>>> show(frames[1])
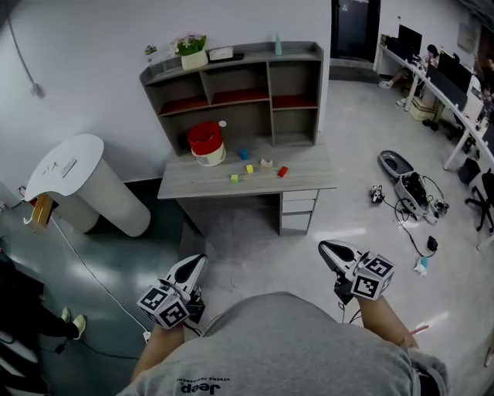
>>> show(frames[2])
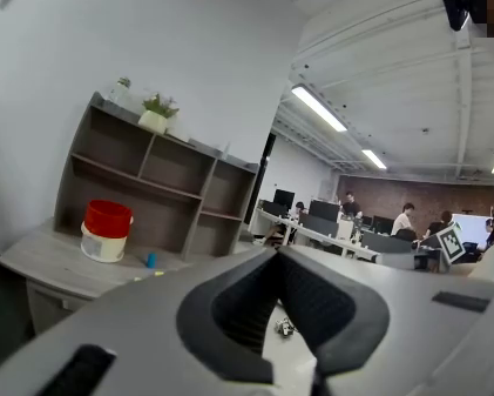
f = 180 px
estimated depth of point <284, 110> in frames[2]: 295.4 centimetres.
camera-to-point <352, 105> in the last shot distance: 218.9 centimetres.
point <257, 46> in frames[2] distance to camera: 93.6 centimetres.
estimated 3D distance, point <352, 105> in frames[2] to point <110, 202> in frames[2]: 304.3 centimetres.
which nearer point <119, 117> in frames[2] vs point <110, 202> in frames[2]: Point <119, 117> in frames[2].
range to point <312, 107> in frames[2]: 199.0 centimetres.
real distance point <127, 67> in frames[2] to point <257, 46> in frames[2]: 84.2 centimetres.
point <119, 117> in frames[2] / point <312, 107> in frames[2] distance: 213.7 centimetres.
